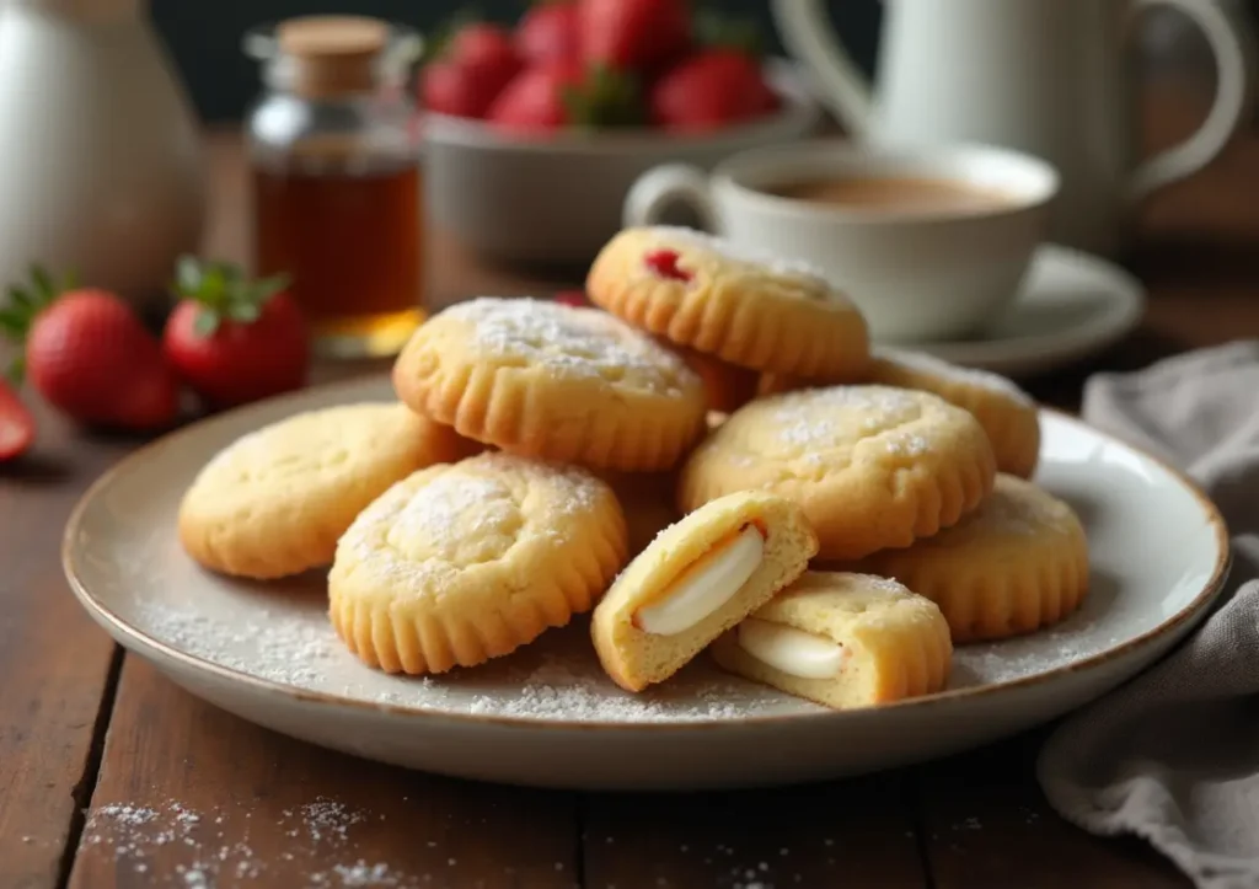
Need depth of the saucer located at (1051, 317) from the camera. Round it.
33 inches or so.

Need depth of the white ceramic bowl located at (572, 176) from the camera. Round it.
35 inches or so.

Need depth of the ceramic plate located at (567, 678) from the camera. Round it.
24 inches or so.

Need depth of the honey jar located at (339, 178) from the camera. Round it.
33 inches or so.

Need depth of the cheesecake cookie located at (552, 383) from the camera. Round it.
25 inches or so.

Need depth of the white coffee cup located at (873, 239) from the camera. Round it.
32 inches or so.

